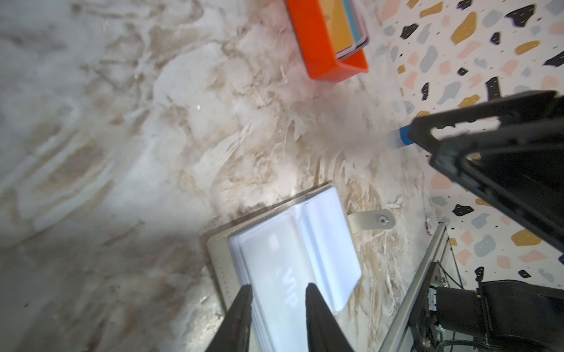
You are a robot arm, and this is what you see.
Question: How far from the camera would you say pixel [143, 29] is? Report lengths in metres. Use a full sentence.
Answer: The camera is separated from pixel [143, 29] by 0.124 metres.

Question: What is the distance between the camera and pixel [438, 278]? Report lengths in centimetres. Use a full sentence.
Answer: From the lens, pixel [438, 278] is about 40.0 centimetres away.

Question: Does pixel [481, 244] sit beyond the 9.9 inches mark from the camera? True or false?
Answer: True

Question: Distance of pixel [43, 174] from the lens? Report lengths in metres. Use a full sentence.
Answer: In camera coordinates, pixel [43, 174] has a depth of 0.085 metres.

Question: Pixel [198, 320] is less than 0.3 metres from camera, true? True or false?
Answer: True

